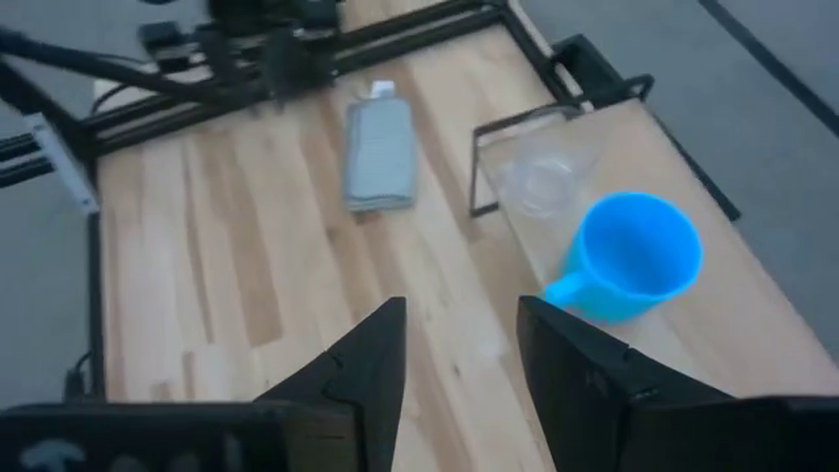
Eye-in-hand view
- Is the gripper currently to the right of the handle, so that it must move left? True or false?
- False.
- if the hand moves 500 millimeters straight ahead, does it still fall short of the blue mug
True or false?
- False.
- How far is the handle beyond where the jaws currently end, along the gripper axis? A rough figure will do.
- The handle: 187 millimeters.
- What lateral correction lines the TCP up with the blue mug? A rough figure will do.
- Close to 171 millimeters to the right.
